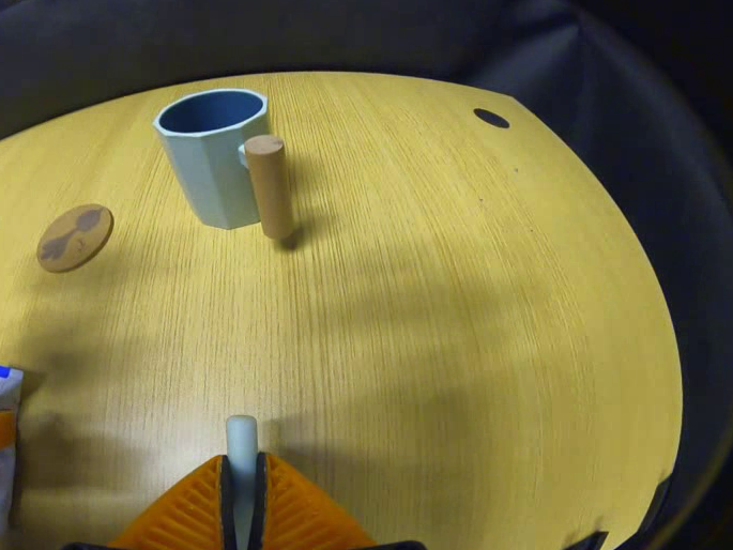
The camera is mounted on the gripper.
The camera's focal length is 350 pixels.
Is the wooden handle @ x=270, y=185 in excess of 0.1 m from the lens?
yes
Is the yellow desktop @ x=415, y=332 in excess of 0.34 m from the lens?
no
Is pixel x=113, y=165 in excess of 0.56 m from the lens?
no
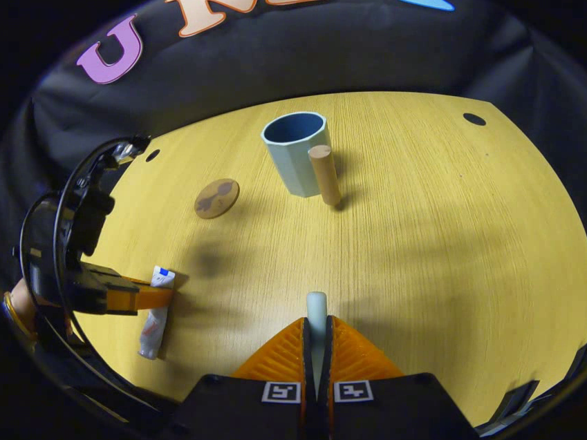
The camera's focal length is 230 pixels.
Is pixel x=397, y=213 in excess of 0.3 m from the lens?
no
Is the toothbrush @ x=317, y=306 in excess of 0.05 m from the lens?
yes
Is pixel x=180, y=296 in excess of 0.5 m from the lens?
no
